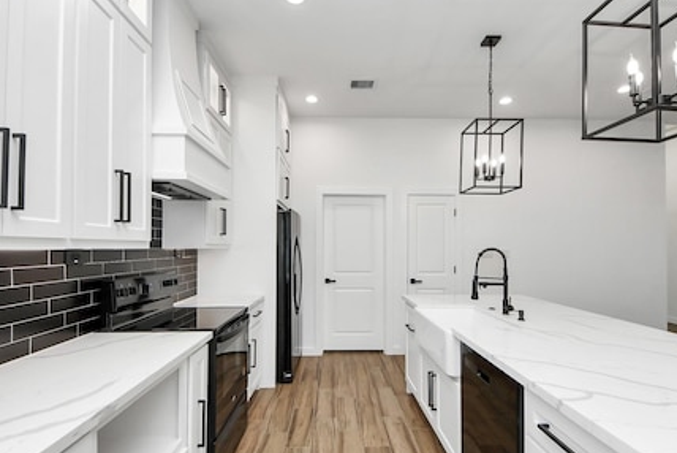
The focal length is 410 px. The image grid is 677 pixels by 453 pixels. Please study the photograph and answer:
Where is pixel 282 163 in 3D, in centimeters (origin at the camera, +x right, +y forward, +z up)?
(-56, 414, 62)

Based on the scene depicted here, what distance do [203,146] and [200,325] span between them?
3.45 feet

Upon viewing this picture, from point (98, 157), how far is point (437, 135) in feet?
13.6

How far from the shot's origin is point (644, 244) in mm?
5117

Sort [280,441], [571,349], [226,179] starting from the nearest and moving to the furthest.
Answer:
[571,349]
[280,441]
[226,179]

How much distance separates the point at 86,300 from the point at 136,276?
0.41 meters

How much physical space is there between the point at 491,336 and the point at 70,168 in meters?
1.84

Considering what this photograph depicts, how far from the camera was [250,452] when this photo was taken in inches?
98.4

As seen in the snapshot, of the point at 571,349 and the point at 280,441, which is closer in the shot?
the point at 571,349

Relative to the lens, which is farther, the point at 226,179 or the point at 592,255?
the point at 592,255

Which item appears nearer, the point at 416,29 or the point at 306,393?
the point at 416,29

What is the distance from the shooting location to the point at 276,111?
12.6 feet

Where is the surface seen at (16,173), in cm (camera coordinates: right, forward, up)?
(-88, 113, 14)

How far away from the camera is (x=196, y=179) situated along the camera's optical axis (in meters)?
2.36

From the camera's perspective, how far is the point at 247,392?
114 inches

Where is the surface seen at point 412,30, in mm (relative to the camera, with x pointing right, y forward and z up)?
(536, 3007, 1409)

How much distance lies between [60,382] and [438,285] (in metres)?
4.21

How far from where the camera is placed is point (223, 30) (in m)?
3.04

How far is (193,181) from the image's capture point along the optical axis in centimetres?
229

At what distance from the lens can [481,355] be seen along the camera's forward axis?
68.5 inches

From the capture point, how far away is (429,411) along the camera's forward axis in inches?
105

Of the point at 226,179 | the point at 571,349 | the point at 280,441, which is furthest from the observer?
the point at 226,179

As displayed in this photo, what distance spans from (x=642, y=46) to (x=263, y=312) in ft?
12.5
